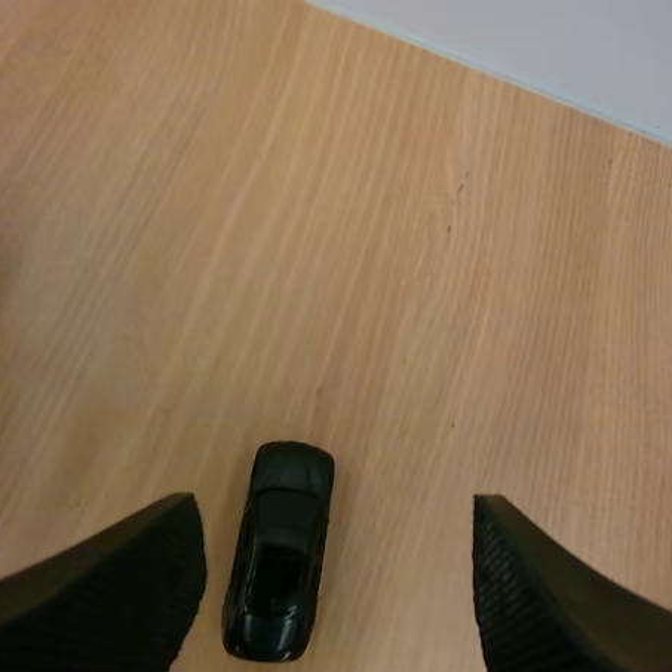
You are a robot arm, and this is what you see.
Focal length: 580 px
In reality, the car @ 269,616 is 2.7 cm wide.
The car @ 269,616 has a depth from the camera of 17.0 cm.
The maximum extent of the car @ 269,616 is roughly 6.6 cm.
